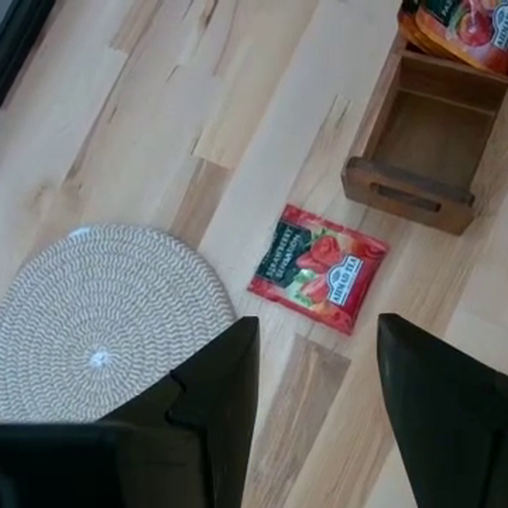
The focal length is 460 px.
- Which way must the red sachet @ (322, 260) move to reach the white woven disc, left or right?
- Left
- Estimate the width of the red sachet: is it below 2 in?
- No
